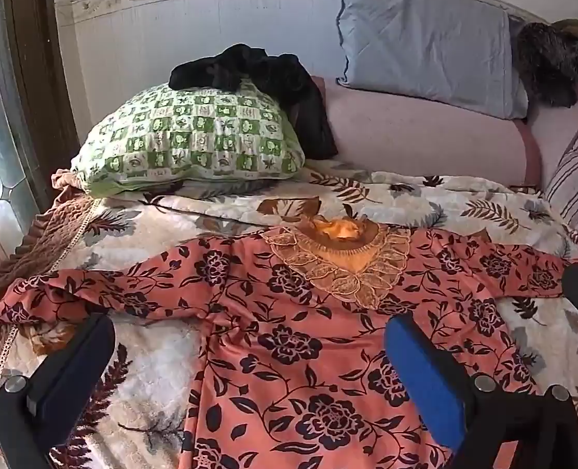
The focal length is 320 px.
What is the Euclidean distance between the spot at 267,207 and the spot at 4,332? (Unit: m) Digits only. 0.546
Tell me the distance between the camera and the spot at 336,285. (Unit: m) Digits only. 0.500
How far is the spot at 127,337 from me, looking through this camera? (Unit: m) Digits only. 0.377
